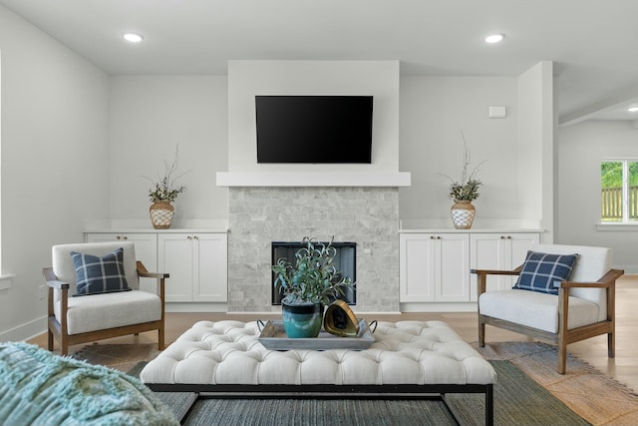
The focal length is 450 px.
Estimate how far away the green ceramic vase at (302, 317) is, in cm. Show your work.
Edge pixels: (282, 319), (322, 319)
Real size ≈ 19.8 cm
Size in pixels = 322 - 282 = 40 px
Depth = focal length × real size / size in pixels = 450 × 19.8 / 40 = 222.8 cm
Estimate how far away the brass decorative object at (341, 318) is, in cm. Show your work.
Edge pixels: (341, 299), (341, 337)
Real size ≈ 19.5 cm
Size in pixels = 337 - 299 = 38 px
Depth = focal length × real size / size in pixels = 450 × 19.5 / 38 = 230.9 cm
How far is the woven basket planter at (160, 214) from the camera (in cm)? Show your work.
Edge pixels: (161, 200), (161, 229)
Real size ≈ 31.6 cm
Size in pixels = 229 - 200 = 29 px
Depth = focal length × real size / size in pixels = 450 × 31.6 / 29 = 490.3 cm
